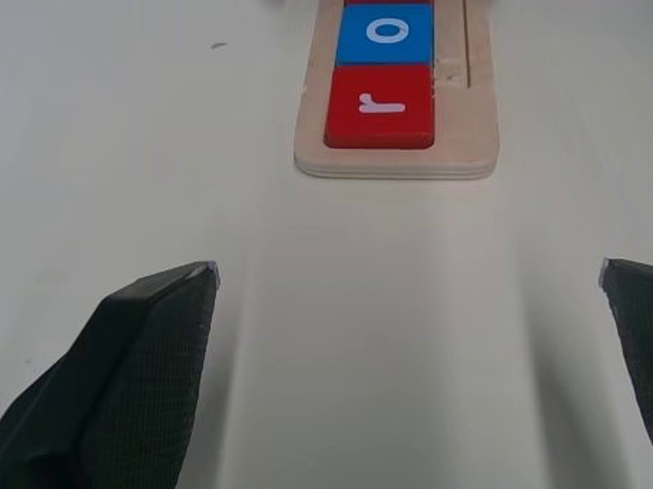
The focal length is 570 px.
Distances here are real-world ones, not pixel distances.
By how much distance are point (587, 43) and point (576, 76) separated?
0.02m

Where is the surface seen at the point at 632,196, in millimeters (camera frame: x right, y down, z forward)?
(89, -14, 158)

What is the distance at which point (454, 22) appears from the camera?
0.633ft

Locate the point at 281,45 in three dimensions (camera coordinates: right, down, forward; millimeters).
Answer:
(-17, -75, 210)

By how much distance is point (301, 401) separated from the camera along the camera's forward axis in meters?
0.14

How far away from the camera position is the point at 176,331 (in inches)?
3.38

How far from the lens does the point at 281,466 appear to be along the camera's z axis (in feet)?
0.43

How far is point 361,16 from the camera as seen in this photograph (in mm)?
191

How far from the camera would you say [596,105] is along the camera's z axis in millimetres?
177

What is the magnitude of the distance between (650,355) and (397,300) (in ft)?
0.24

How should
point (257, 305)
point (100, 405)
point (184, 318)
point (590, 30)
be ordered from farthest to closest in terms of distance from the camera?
point (590, 30)
point (257, 305)
point (184, 318)
point (100, 405)

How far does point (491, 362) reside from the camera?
0.14m

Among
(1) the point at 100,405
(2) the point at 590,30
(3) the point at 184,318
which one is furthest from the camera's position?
(2) the point at 590,30

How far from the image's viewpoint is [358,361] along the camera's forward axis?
0.14 m

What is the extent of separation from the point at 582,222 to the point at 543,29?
8.5cm

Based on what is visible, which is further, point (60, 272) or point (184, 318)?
point (60, 272)

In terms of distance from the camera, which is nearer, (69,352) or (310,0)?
(69,352)

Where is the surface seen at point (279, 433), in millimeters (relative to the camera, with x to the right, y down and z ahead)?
(-11, 45, 136)

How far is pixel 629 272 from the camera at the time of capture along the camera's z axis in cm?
9.2

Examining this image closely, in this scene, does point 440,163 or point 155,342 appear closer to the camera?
point 155,342

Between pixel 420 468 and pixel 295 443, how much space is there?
0.096 feet

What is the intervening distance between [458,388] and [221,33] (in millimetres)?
159

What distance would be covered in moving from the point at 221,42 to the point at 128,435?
0.581ft
